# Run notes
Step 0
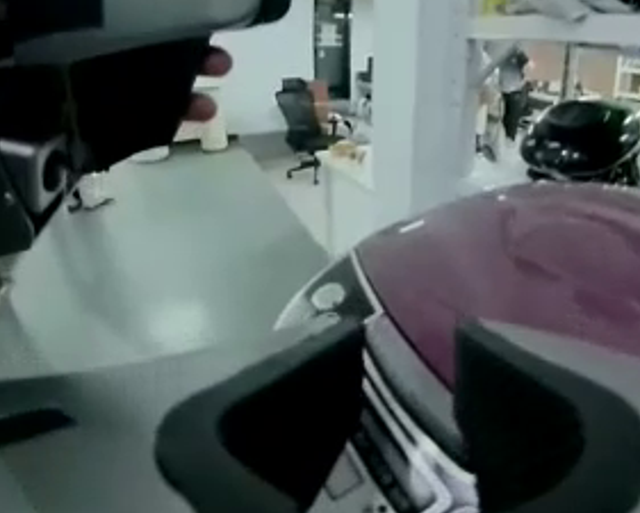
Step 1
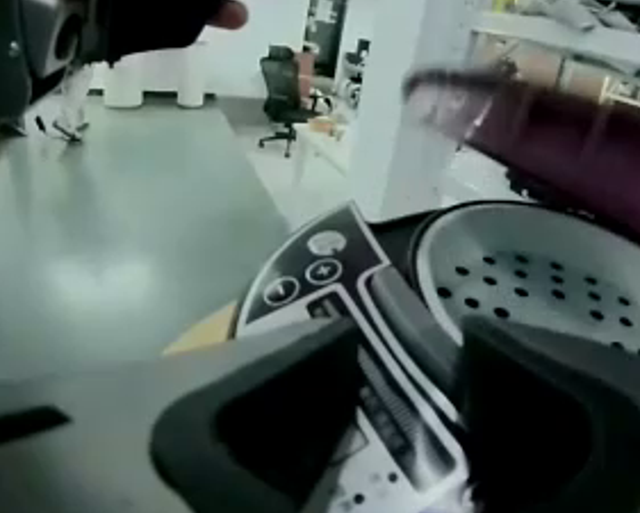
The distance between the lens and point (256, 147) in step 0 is 4.2 metres.
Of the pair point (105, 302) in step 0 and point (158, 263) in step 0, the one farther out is point (158, 263) in step 0.
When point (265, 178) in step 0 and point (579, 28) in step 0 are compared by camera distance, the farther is point (265, 178) in step 0.
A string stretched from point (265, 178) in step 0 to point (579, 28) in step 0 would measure 3.1 metres.
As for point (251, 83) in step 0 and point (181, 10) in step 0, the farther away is point (251, 83) in step 0.
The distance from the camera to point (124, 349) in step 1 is 1.2 metres.
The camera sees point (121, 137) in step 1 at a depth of 2.7 metres.
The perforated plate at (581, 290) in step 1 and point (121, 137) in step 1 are 3.2 metres apart.
